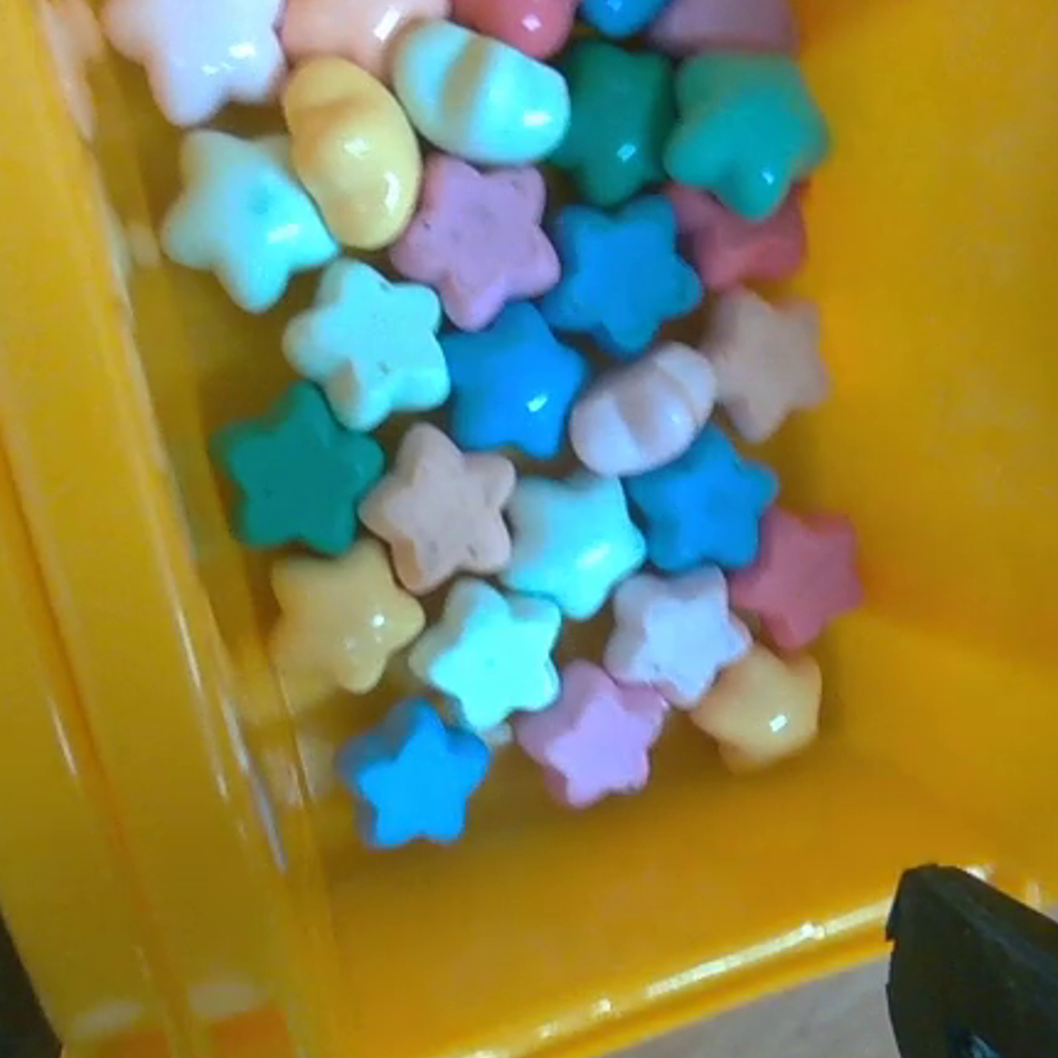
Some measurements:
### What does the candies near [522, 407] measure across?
21 millimeters.

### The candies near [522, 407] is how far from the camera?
138 millimeters.

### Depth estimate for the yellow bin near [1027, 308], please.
121 millimeters.

